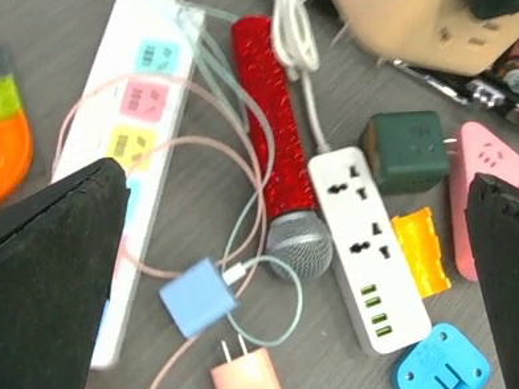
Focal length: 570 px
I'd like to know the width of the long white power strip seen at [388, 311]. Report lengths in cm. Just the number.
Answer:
5.0
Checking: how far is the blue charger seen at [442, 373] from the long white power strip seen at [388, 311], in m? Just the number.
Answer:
0.062
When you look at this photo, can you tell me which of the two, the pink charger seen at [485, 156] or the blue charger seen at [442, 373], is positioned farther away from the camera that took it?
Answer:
pink charger
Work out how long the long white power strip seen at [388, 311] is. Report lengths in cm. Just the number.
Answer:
15.8
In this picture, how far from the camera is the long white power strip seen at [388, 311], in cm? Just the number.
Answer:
42.5
